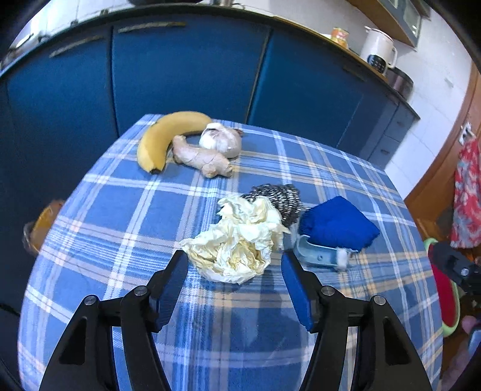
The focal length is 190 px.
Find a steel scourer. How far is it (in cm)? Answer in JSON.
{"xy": [280, 198], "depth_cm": 14.8}
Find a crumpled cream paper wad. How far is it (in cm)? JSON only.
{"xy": [234, 241], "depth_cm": 11.8}
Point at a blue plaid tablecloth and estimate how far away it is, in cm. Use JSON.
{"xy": [120, 217], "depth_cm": 15.1}
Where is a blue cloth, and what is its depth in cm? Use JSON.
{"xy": [337, 224], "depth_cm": 16.2}
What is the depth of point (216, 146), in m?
0.21
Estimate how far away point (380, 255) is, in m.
0.17
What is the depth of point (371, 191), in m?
0.26
